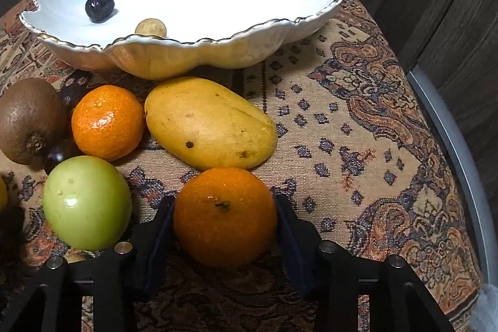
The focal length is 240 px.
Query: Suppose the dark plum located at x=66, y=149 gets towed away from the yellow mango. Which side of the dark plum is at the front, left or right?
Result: left
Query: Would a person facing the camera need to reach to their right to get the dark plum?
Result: yes
